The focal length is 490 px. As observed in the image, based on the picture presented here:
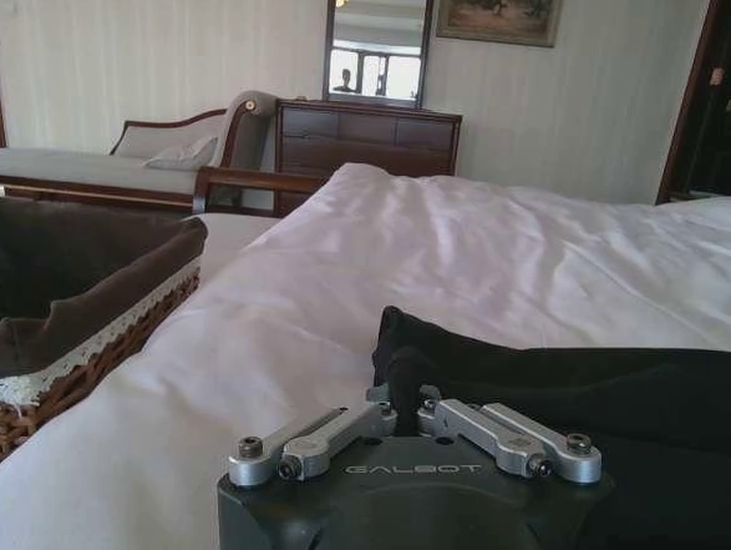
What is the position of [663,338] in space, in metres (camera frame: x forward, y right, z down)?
(0.446, 0.274, 0.059)

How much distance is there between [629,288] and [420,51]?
10.330 ft

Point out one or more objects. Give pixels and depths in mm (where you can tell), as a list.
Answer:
- black fabric (595, 388)
- basket (71, 312): 310 mm

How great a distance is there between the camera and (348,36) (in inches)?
131.90

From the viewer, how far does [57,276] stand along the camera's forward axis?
0.566 metres

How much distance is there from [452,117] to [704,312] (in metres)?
2.696

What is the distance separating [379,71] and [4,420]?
11.400 ft

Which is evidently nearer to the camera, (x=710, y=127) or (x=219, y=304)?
(x=219, y=304)

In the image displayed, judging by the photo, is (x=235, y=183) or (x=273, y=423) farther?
(x=235, y=183)

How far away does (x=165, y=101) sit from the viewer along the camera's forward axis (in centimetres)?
352.8

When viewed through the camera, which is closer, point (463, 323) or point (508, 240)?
point (463, 323)

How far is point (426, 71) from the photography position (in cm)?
341.5

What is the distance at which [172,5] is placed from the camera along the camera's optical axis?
335.5 cm

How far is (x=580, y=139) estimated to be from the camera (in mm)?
3483

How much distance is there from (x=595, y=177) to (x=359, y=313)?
3611 mm

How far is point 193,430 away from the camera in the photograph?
236mm

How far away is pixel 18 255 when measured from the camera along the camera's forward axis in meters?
0.565

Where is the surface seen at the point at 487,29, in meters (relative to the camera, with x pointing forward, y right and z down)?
(3.313, 0.822, -1.651)
